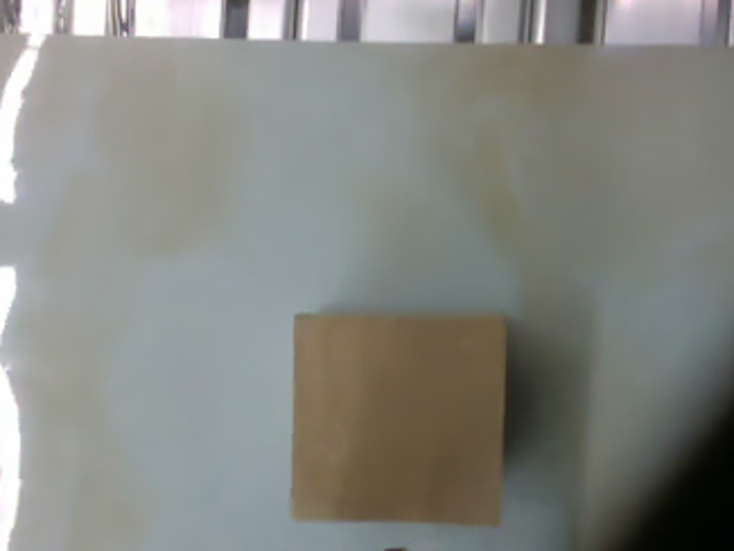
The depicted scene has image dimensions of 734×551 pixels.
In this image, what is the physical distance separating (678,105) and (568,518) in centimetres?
14.0

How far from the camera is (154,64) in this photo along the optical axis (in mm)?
352

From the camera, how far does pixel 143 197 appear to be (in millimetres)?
351

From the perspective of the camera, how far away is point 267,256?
346 mm

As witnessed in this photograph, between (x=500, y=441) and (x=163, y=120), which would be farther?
(x=163, y=120)

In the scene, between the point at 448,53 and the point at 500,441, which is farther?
the point at 448,53

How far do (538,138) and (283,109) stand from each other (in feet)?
0.28

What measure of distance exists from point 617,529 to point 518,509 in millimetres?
33

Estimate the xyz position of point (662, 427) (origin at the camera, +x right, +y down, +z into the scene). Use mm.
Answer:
(97, 50, 335)

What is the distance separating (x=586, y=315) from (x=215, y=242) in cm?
12.7

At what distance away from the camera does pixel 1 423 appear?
1.155ft

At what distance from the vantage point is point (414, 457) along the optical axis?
11.00 inches

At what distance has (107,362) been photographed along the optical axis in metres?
0.35

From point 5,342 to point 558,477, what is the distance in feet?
0.64

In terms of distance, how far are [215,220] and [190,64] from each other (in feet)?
0.18

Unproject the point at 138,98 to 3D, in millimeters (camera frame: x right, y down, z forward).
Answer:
(-79, -61, 352)

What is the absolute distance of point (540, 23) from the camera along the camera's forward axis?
1.127 ft

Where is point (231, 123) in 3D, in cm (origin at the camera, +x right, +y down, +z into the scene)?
(-4.6, -5.2, 34.9)

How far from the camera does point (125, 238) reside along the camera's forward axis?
0.35m

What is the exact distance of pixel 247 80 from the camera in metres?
0.35
